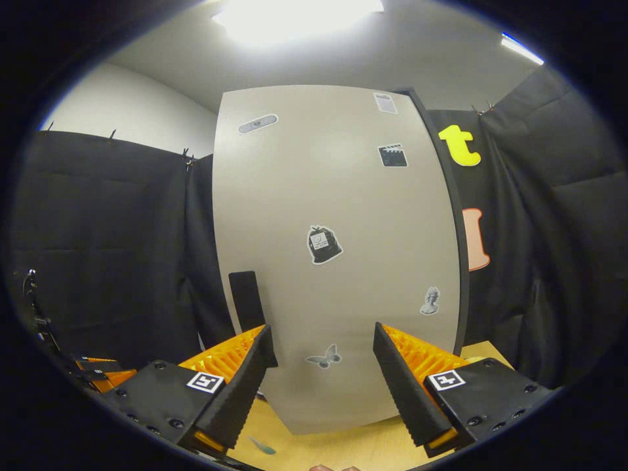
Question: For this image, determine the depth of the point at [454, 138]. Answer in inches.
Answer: Roughly 30.1 inches.

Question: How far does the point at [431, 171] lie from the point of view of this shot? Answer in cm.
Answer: That's 28.9 centimeters.

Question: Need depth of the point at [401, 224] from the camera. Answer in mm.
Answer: Depth: 273 millimeters.

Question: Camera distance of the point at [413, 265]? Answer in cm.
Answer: It's 27.3 centimeters away.

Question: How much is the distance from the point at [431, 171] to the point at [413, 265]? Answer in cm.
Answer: Close to 17.7 centimeters.

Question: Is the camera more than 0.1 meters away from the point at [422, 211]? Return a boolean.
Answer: true

